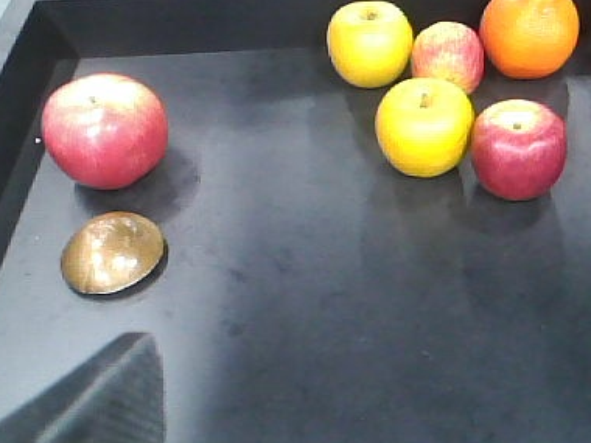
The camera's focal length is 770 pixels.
which one is more distant the dark red apple at (x=517, y=136) or the orange at (x=531, y=25) Answer: the orange
I need the width of the dark red apple at (x=517, y=136). Report lengths in cm. Answer: 7.3 cm
Please compute the straight-line distance between the dark red apple at (x=517, y=136) and the orange at (x=531, y=25). Report lengths in cm. Answer: 14.9 cm
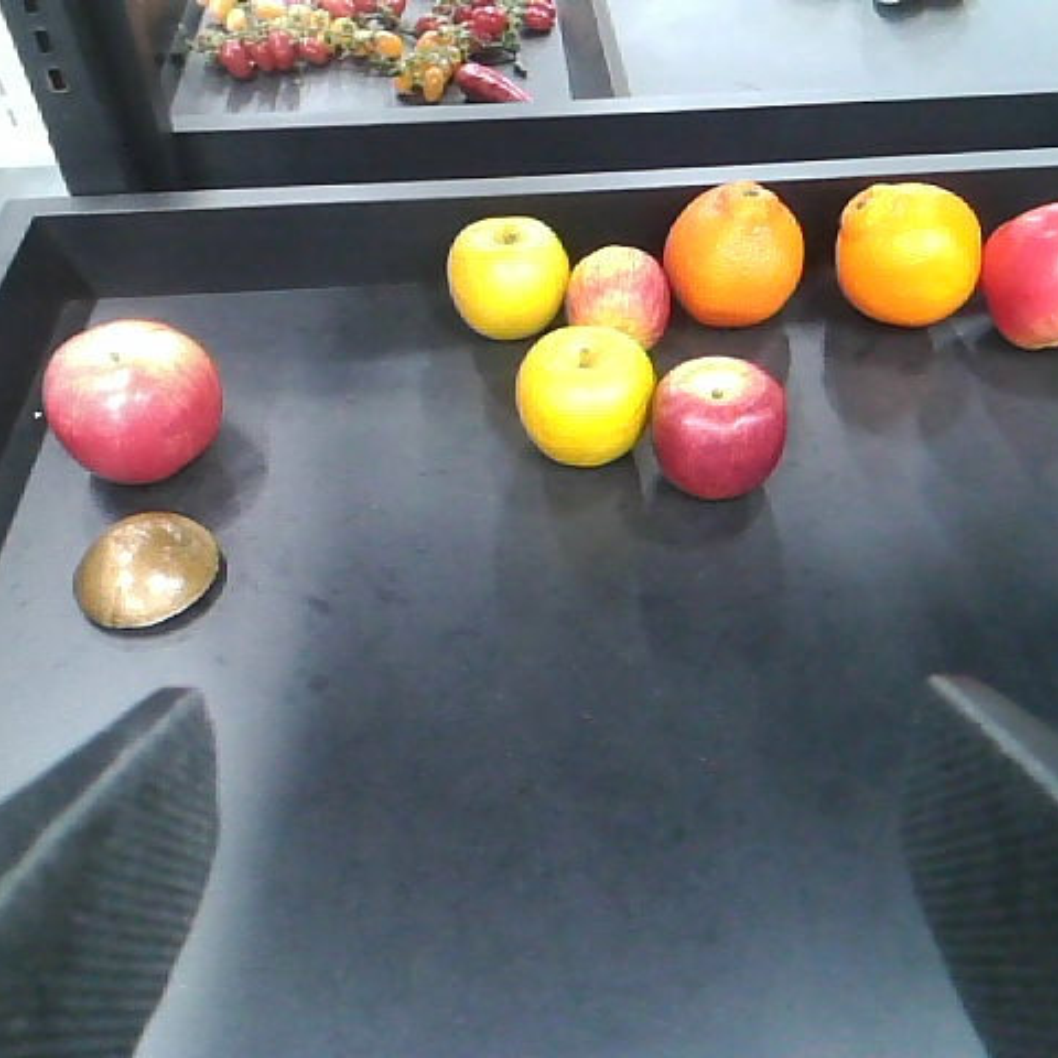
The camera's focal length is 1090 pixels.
which one is more distant the dark red apple at (x=717, y=406) or the orange at (x=732, y=258) Answer: the orange
I need the width of the orange at (x=732, y=258). Report lengths in cm. Answer: 9.0 cm
Please compute the straight-line distance between the orange at (x=732, y=258) and the dark red apple at (x=717, y=406). Report lengths in cm. Answer: 14.5 cm
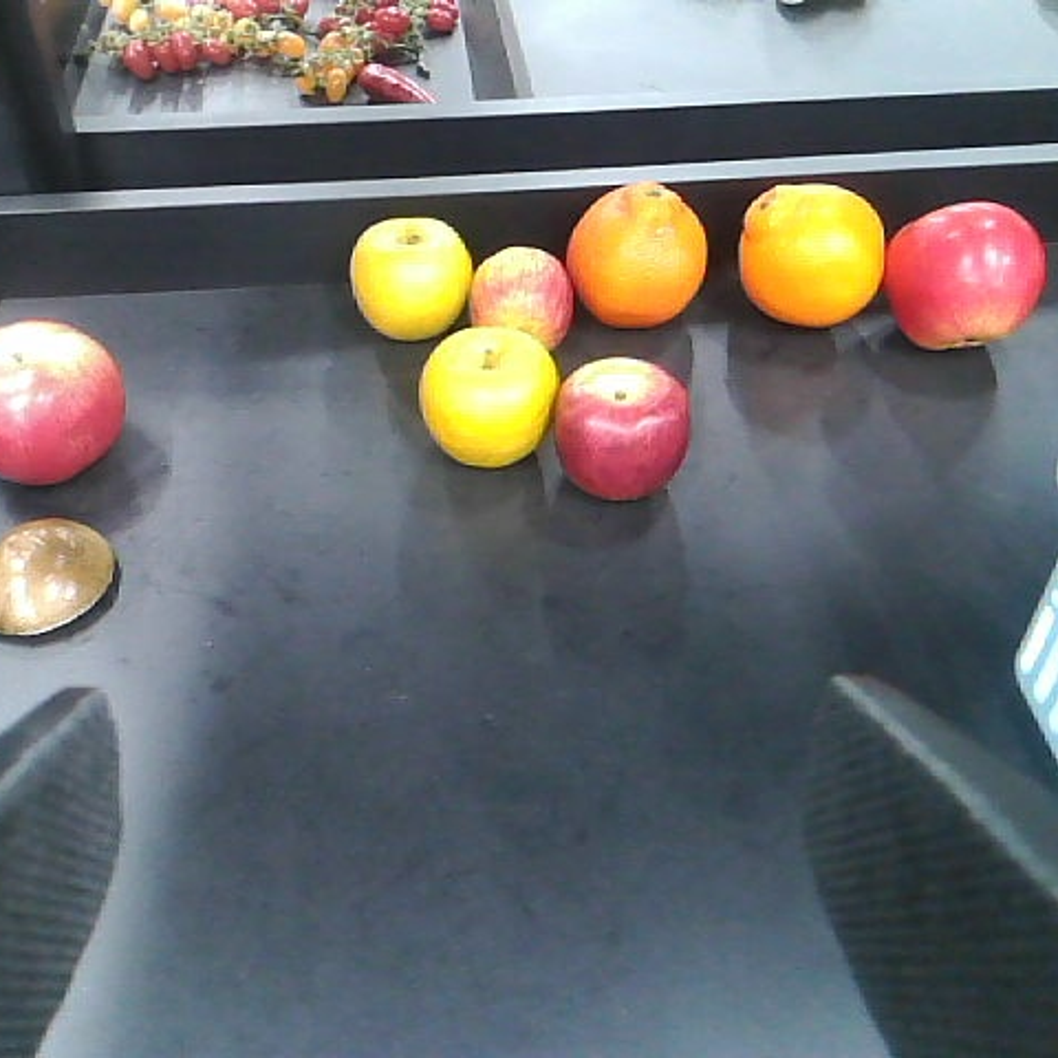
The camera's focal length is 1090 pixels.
which one is more distant the orange at (x=635, y=254) or the dark red apple at (x=620, y=408) Answer: the orange
Please compute the straight-line distance between the dark red apple at (x=620, y=408) and the orange at (x=635, y=254). Report lengths in cm. Answer: 14.8 cm
